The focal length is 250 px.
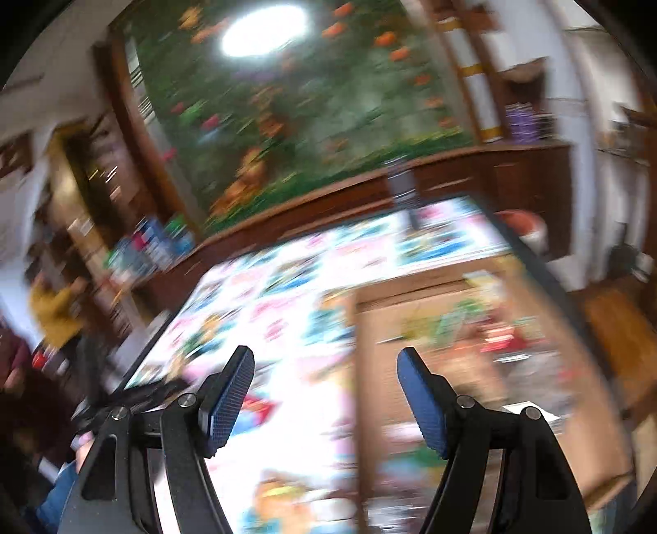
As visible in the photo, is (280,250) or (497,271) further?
(280,250)

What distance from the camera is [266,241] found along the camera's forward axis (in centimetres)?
144.0

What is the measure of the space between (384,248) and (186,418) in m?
0.461

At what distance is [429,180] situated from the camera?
1.148 metres

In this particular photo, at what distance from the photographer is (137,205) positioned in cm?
167.1

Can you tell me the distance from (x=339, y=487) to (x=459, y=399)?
0.174 meters

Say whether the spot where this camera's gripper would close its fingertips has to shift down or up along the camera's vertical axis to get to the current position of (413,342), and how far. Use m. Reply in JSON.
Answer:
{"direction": "down", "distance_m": 0.025}

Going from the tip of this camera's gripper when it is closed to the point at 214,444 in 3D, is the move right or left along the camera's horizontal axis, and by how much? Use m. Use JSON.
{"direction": "left", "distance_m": 0.036}

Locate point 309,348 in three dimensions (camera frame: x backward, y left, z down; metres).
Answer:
(-0.336, 0.021, 0.088)

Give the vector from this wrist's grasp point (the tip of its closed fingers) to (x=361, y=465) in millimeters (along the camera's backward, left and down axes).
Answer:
(-33, -29, 109)

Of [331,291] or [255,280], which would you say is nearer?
[331,291]

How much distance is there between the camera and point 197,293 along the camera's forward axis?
692 millimetres

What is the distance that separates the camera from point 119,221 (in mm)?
1700

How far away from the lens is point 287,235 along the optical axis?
4.607 ft

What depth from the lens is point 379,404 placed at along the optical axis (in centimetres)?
20.7

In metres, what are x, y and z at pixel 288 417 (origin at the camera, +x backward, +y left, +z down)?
(-0.254, 0.041, 0.150)

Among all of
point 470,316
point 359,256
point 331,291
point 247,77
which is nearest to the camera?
point 470,316

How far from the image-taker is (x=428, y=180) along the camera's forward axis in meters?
1.151

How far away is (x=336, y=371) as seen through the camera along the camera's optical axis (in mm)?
285

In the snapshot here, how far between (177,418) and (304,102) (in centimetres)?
141.4

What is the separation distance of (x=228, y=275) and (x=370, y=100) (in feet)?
3.698

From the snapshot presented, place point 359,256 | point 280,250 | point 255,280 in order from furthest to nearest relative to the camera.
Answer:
point 280,250, point 255,280, point 359,256

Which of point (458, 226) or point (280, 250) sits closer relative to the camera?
point (458, 226)

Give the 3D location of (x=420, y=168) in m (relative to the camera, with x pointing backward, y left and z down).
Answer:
(-1.120, -0.486, -0.586)

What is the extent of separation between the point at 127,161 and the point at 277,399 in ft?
6.054

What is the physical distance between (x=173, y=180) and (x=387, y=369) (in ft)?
5.498

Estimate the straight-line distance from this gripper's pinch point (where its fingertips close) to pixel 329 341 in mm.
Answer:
208
